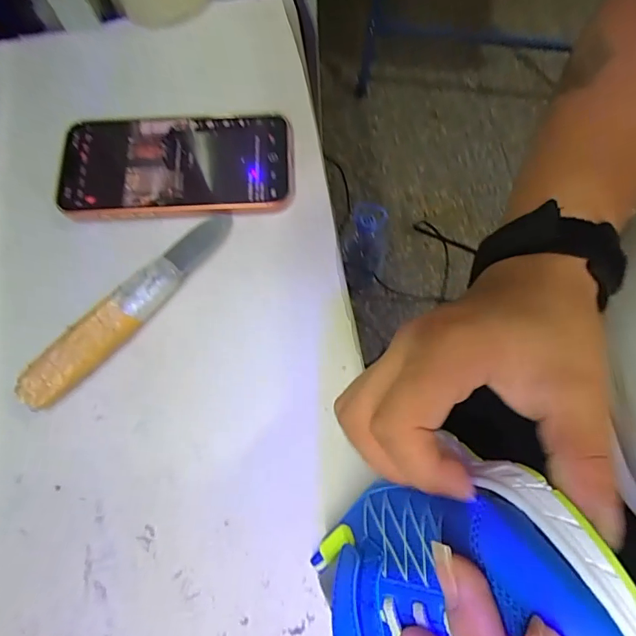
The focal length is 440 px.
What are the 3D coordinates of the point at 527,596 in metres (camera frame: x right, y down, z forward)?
(0.064, 0.085, 0.133)

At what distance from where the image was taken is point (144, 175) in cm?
31.0

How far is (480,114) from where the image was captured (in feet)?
3.96

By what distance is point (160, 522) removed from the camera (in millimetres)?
256

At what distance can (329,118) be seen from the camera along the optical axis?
3.990 feet

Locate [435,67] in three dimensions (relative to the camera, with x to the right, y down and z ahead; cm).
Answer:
(33.0, -70.2, 122.5)

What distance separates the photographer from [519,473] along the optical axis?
0.17 metres

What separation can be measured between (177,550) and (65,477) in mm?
82

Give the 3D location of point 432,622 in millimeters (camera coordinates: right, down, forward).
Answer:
(41, 108, 156)

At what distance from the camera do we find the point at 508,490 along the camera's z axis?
0.537 ft

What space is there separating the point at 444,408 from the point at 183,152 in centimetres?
26.1

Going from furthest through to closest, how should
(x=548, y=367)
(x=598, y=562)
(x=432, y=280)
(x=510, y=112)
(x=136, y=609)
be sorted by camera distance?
(x=510, y=112) → (x=432, y=280) → (x=136, y=609) → (x=548, y=367) → (x=598, y=562)

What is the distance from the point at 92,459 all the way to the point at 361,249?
837 millimetres

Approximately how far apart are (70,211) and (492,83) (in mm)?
1284

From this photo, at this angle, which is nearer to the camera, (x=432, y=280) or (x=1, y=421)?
(x=1, y=421)

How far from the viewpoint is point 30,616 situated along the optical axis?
241mm

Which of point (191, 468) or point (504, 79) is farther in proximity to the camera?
point (504, 79)

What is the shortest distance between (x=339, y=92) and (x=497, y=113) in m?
0.44

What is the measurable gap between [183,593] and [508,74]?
140.3 centimetres

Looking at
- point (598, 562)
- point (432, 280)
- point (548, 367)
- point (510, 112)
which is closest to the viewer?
point (598, 562)

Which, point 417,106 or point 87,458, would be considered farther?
point 417,106

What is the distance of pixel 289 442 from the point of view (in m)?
0.27

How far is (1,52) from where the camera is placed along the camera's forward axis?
35.8 centimetres
